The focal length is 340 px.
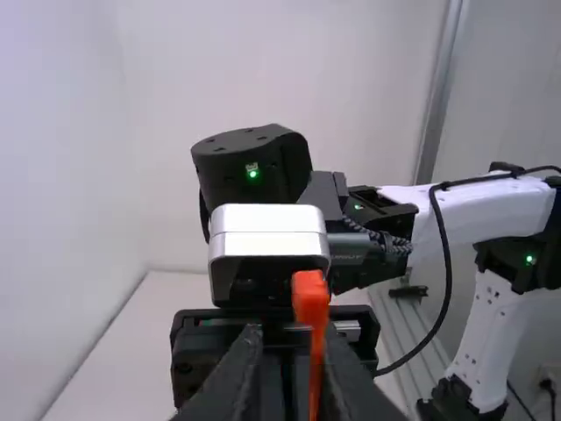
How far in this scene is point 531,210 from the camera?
1.103 feet

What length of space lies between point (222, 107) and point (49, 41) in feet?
1.247

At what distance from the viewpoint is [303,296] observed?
3.31 inches

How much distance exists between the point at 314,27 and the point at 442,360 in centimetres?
81.5

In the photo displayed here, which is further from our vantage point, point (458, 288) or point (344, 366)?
point (458, 288)

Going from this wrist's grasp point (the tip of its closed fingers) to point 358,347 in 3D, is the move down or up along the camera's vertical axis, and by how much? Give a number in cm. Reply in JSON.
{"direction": "down", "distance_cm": 3.6}

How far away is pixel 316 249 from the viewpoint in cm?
11.8

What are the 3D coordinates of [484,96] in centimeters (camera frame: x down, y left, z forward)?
(-28.9, -48.1, 83.2)

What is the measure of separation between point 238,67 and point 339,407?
35.44 inches

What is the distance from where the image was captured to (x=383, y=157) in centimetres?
92.3

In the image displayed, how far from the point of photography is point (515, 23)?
0.764 metres

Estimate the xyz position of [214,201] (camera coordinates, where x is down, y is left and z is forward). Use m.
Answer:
(-0.008, 0.045, 0.208)

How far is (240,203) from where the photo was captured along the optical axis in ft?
0.684

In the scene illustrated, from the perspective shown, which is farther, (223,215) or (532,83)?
(532,83)

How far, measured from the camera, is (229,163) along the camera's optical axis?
197 millimetres

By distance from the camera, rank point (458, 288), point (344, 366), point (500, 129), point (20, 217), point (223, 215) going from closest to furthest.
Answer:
point (344, 366) → point (223, 215) → point (20, 217) → point (500, 129) → point (458, 288)

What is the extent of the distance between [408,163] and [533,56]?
363mm

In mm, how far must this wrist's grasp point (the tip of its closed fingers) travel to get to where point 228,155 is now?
126

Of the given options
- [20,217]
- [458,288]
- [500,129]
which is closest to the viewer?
[20,217]

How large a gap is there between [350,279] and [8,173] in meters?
0.576

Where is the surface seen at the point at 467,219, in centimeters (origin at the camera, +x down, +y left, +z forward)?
(0.5, -16.4, 31.1)

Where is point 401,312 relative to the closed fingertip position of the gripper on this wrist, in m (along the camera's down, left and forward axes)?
(0.223, -0.293, 0.792)

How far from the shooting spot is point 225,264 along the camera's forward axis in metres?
0.118

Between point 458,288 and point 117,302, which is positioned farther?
point 458,288

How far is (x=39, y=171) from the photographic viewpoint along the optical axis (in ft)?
1.967

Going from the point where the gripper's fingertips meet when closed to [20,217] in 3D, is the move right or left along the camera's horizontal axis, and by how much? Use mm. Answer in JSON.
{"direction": "left", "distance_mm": 443}

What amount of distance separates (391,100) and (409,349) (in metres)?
0.603
